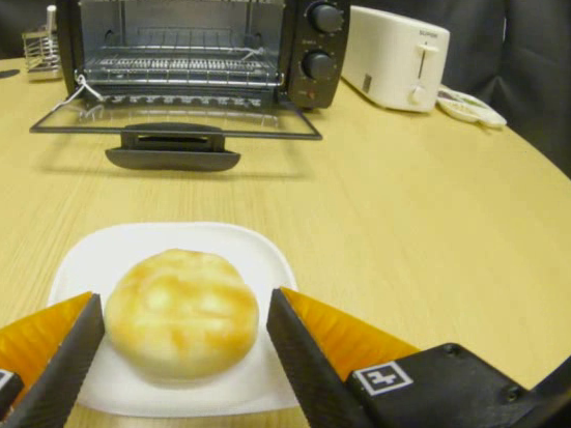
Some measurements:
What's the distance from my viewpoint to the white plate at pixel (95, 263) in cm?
About 19 cm from the camera.
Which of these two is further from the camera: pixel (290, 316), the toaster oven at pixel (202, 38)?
Farther: the toaster oven at pixel (202, 38)
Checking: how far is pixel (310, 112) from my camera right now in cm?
43 cm.
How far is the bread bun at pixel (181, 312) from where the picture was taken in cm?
13 cm or so.
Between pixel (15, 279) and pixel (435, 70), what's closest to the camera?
It's pixel (15, 279).
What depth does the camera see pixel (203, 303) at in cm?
Approximately 13 cm.
